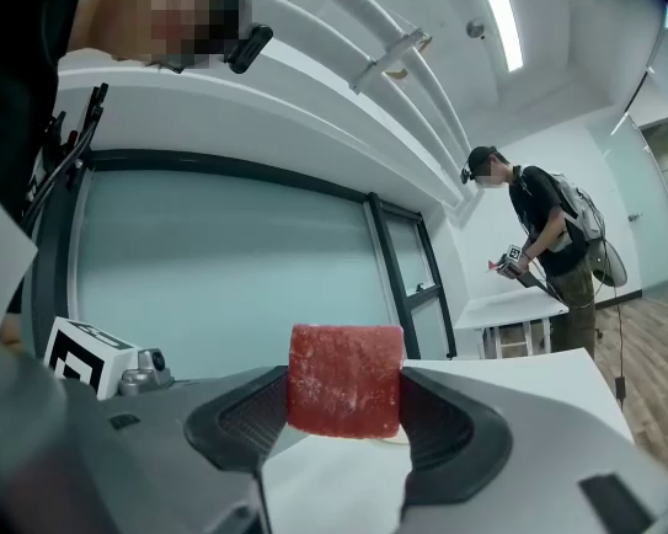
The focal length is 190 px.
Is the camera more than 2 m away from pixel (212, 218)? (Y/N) N
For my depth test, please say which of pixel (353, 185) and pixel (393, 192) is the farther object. pixel (393, 192)
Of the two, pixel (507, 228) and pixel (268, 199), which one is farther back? pixel (507, 228)
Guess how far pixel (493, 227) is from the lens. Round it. approx. 2.1 m
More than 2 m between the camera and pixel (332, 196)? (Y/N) N
